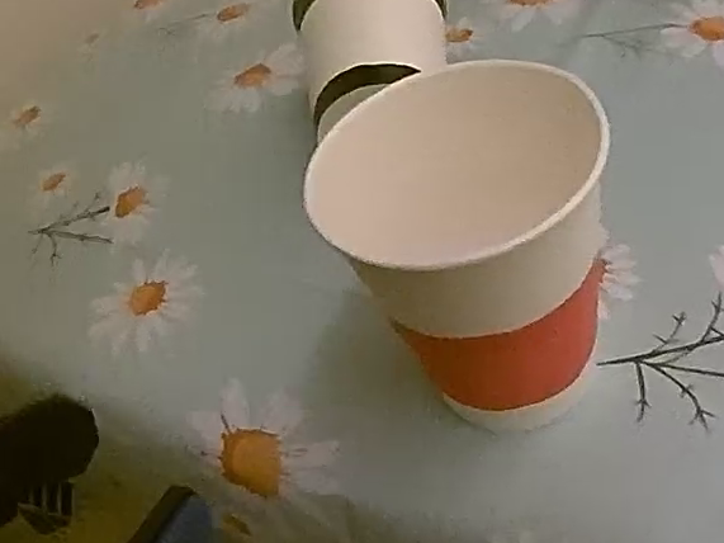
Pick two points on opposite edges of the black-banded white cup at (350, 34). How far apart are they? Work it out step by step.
Physical size ≈ 6.3 cm
Edge pixels: (299, 44), (443, 17)
Size in the image = √((443 − 299)² + (44 − 17)²) = 147 px
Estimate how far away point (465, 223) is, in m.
0.176
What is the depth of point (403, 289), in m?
0.177
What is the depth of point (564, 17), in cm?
38.2
